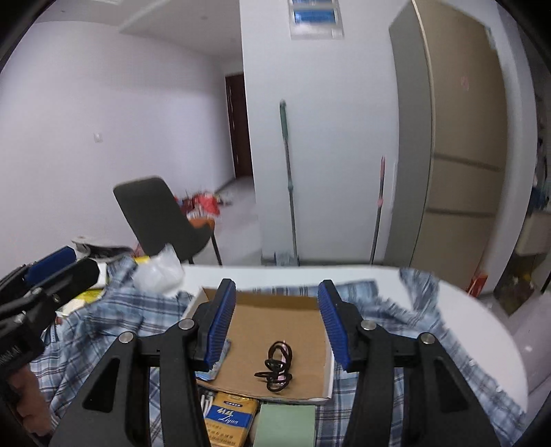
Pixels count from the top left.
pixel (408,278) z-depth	15.5 inches
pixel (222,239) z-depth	84.6 inches
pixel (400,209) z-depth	44.3 inches
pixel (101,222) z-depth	52.7 inches
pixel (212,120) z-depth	122.3 inches
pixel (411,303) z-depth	13.7 inches
